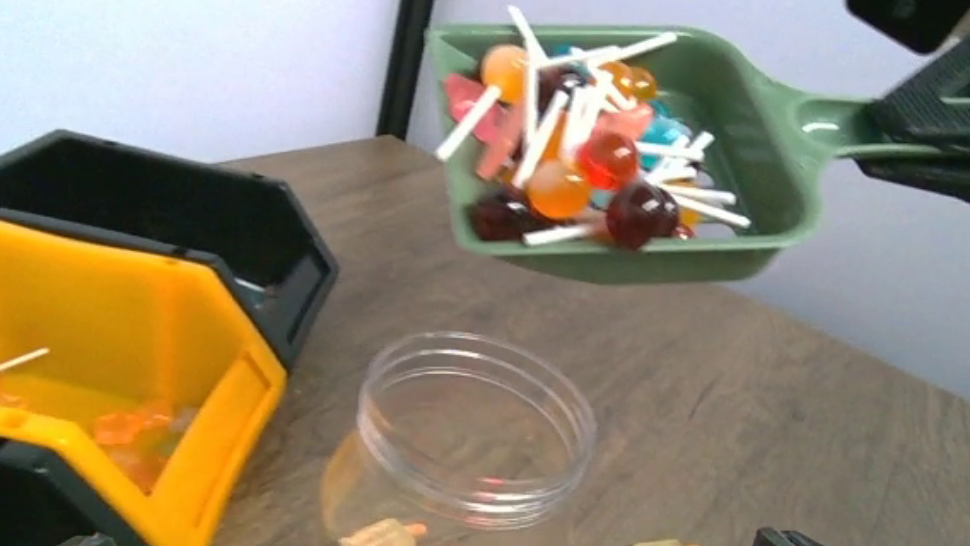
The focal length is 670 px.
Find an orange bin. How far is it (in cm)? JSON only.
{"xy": [140, 330], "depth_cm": 30.5}
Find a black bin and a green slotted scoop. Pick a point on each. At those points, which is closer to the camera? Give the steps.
Black bin: at (72, 185), depth: about 39.9 cm
Green slotted scoop: at (777, 133), depth: about 18.4 cm
Depths: 18.4 < 39.9
Answer: green slotted scoop
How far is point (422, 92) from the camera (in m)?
0.800
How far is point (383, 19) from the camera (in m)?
0.747
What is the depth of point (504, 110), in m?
0.181
